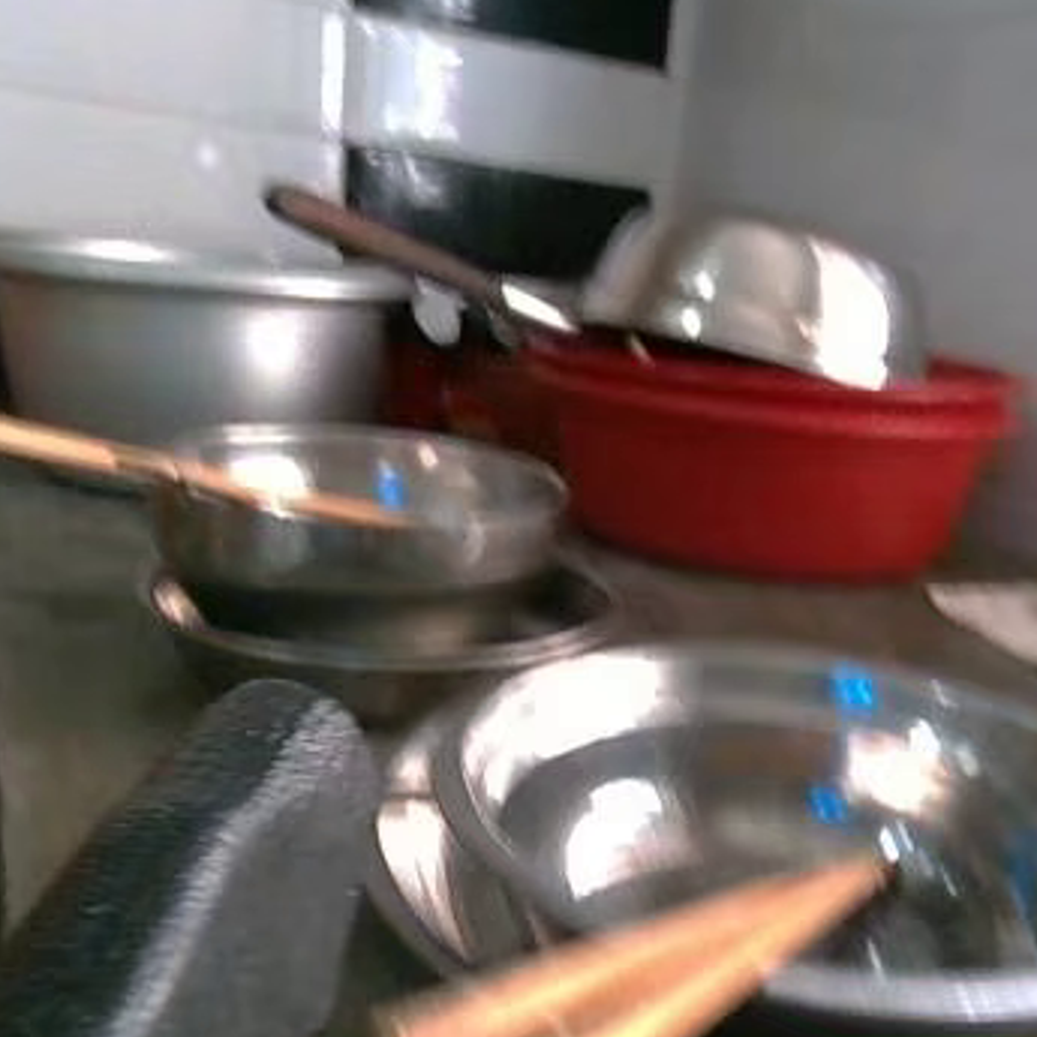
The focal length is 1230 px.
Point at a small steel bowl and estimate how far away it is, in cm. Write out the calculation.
Pixel: (792, 299)
Edge pixels: (601, 254), (923, 330)
Apparent size = √((923 − 601)² + (330 − 254)²) = 331 px
Physical size ≈ 17.9 cm
Depth = focal length × physical size / apparent size = 1230 × 17.9 / 331 = 66.5 cm
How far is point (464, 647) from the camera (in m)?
0.41
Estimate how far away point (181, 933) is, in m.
0.06
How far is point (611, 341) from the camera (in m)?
0.64
